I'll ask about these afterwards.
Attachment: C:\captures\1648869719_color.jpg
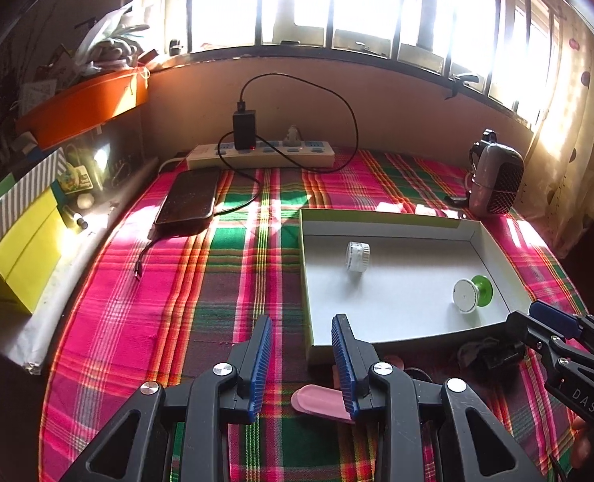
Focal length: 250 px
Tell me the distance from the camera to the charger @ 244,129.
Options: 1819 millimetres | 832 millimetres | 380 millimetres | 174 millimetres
380 millimetres
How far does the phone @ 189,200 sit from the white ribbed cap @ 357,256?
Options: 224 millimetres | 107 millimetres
224 millimetres
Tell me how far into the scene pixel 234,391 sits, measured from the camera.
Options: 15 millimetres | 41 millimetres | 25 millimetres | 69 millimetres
69 millimetres
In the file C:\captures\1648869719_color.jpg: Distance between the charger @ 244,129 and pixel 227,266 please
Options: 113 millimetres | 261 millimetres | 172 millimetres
261 millimetres
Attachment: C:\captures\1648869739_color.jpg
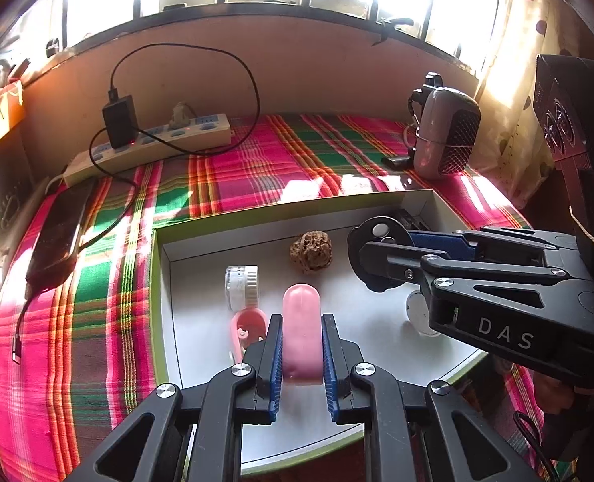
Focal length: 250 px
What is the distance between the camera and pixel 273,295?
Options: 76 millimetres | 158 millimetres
158 millimetres
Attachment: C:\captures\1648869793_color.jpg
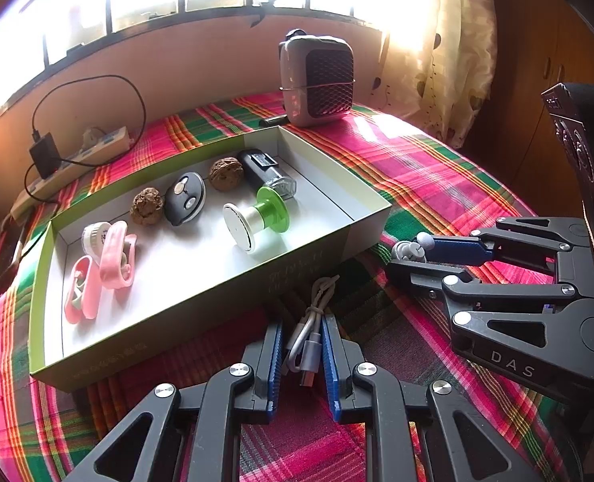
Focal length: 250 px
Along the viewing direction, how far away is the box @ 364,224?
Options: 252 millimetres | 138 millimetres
138 millimetres
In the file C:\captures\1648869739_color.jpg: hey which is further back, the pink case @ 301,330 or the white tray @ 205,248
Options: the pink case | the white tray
the white tray
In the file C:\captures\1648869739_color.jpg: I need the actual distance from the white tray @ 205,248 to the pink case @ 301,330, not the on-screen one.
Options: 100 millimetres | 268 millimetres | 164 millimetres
100 millimetres
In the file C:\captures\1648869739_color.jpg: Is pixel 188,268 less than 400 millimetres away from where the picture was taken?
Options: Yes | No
Yes
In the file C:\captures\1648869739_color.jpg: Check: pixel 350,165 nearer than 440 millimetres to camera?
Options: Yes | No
Yes
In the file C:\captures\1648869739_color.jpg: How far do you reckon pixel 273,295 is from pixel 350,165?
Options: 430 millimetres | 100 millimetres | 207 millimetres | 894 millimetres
207 millimetres
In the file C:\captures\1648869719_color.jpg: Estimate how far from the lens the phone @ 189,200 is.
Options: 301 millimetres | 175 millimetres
301 millimetres
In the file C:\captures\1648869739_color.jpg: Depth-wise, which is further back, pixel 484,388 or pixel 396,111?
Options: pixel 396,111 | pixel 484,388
pixel 396,111
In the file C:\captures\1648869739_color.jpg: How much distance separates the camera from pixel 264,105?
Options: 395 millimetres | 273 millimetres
395 millimetres
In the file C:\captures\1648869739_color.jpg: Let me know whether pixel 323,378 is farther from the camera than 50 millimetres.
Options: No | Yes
Yes
